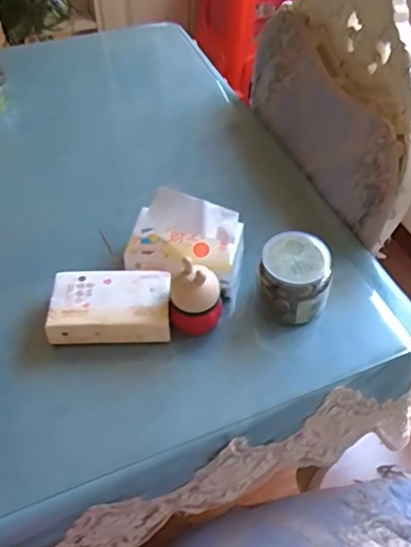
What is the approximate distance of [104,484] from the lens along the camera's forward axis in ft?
2.192

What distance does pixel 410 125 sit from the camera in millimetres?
782

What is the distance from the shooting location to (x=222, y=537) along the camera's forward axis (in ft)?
3.026

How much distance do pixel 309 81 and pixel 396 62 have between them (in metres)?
0.181

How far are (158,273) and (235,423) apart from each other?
225 millimetres

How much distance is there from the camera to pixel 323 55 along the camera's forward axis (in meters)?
0.963

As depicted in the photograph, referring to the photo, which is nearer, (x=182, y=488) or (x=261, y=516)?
(x=182, y=488)

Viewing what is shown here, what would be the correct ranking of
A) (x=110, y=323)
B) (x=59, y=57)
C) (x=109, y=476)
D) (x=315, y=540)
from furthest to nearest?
(x=59, y=57) → (x=315, y=540) → (x=110, y=323) → (x=109, y=476)

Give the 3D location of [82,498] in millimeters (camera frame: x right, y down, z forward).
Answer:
(-136, 255, 664)

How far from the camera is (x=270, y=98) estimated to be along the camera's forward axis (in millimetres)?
1081

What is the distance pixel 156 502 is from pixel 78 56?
3.054ft

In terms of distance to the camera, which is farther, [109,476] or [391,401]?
[391,401]

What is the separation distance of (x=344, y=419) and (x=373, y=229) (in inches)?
11.66

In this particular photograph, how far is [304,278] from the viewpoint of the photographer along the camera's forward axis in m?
0.739

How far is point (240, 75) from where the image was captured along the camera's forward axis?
1.998 m

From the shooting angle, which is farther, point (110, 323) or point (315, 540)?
point (315, 540)

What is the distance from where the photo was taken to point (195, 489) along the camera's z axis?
30.91 inches

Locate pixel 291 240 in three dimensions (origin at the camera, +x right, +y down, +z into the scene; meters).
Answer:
(0.122, -0.046, 0.775)

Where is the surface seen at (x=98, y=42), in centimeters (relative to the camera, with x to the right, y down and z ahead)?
(-23.0, -51.0, 126.3)

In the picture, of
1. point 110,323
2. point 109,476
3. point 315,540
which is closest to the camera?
point 109,476

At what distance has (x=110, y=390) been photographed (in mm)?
777

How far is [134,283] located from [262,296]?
6.91 inches

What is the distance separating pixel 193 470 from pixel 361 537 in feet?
1.222
